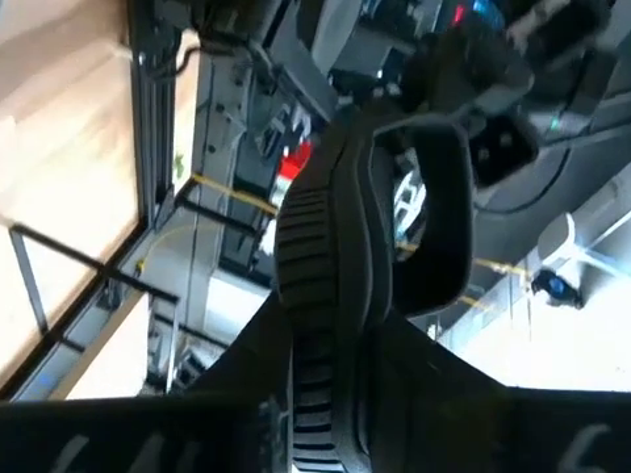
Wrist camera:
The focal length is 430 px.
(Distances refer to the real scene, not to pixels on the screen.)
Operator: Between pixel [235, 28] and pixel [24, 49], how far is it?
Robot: 7.3in
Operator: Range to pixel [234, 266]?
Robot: 186.3in
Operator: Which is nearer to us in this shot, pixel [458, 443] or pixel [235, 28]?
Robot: Pixel [458, 443]
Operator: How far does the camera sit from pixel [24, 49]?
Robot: 12.9in
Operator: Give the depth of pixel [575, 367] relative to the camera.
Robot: 115.0in
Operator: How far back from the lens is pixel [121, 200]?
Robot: 23.6in
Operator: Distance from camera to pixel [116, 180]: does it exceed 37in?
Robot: No
